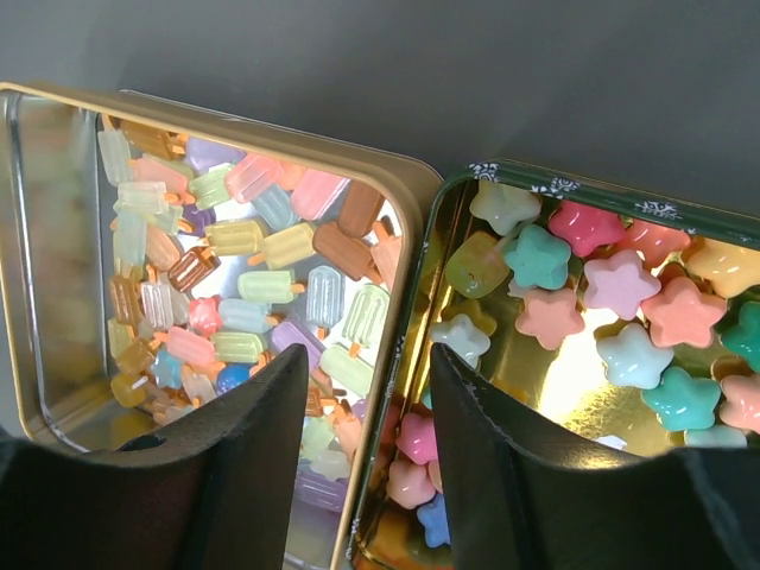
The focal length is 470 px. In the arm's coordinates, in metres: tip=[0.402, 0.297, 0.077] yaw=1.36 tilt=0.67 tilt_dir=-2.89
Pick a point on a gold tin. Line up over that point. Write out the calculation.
Gold tin: pixel (54, 220)
Where the gripper would land: (381, 337)
Error right in the picture ~ -0.184 m
Error up in the picture ~ 0.027 m
Picture right, in the arm's axes = (cos(yaw), sin(yaw)) = (cos(1.36), sin(1.36)) = (0.209, 0.978)
Picture up, in the arm's axes = (-sin(yaw), cos(yaw)) = (-0.978, 0.209)
Move = error right * picture right + error up * picture up = -0.184 * (0.209, 0.978) + 0.027 * (-0.978, 0.209) = (-0.065, -0.174) m
Goal = tip + move = (0.402, 0.297) + (-0.065, -0.174) = (0.337, 0.123) m
Distance to move = sqrt((-0.065)**2 + (-0.174)**2) = 0.186 m
Lined up before moving (within 0.02 m)? 0.186 >= 0.02, so no
